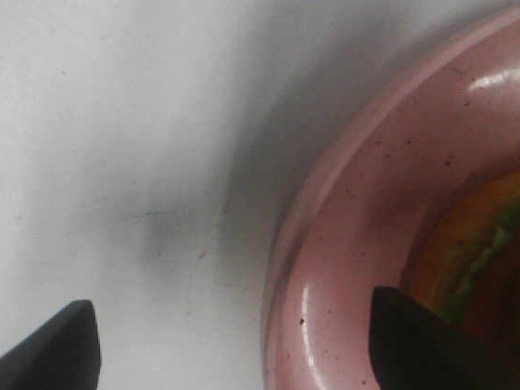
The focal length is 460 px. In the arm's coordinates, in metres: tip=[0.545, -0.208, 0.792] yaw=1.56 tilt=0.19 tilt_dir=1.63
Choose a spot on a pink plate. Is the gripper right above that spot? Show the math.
Pink plate: pixel (443, 130)
Going straight down, the gripper lands at: (206, 269)
Offset right in the picture: about 0.072 m
Offset up in the picture: about 0.045 m
Picture right, in the arm's axes = (cos(yaw), sin(yaw)) = (cos(1.56), sin(1.56)) = (0.011, 1.000)
Picture up, in the arm's axes = (-sin(yaw), cos(yaw)) = (-1.000, 0.011)
Move = offset right * picture right + offset up * picture up = 0.072 * (0.011, 1.000) + 0.045 * (-1.000, 0.011) = (-0.044, 0.072) m
New position = tip + move = (0.545, -0.208) + (-0.044, 0.072) = (0.501, -0.136) m
Length of the move = sqrt((-0.044)^2 + 0.072^2) = 0.084 m
Lined up (within 0.02 m)? 0.084 >= 0.02, so no
